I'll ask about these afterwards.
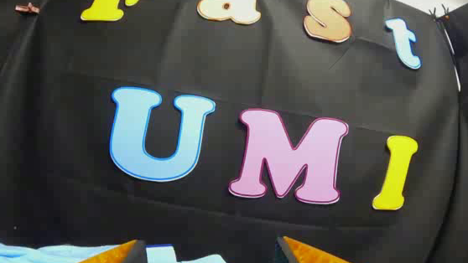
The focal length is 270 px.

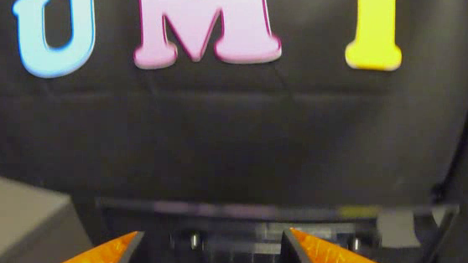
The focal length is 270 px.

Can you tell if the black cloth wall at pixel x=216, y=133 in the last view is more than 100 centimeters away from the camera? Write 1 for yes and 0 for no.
0
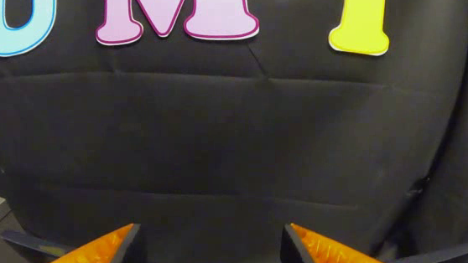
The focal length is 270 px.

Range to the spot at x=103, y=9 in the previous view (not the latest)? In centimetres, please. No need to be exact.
Around 60 centimeters.
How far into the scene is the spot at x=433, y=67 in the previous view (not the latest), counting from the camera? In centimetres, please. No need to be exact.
About 59 centimeters.
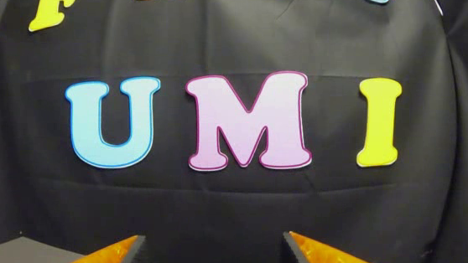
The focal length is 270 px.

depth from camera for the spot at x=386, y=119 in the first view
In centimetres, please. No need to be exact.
Close to 93 centimeters.
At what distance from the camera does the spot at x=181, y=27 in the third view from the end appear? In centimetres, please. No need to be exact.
Roughly 61 centimeters from the viewpoint.
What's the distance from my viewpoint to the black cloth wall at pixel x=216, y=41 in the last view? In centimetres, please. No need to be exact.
I'd say 83 centimeters.
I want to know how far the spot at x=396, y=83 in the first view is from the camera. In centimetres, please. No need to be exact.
It's roughly 97 centimeters from the lens.
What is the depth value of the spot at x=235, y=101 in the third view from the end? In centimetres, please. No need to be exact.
The spot at x=235, y=101 in the third view from the end sits about 66 centimeters away.
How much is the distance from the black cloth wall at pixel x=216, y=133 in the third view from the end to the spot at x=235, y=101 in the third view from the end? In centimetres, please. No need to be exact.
About 11 centimeters, straight-line.
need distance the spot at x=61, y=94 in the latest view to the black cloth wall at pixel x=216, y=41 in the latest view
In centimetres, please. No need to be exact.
roughly 60 centimeters
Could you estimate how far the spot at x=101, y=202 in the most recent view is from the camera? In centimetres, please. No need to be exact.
It's 79 centimeters away.
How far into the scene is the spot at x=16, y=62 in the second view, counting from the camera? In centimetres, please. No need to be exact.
About 66 centimeters from the camera.
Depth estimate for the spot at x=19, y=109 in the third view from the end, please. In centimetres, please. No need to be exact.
Around 72 centimeters.
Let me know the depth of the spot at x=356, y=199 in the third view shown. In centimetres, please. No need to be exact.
Around 71 centimeters.
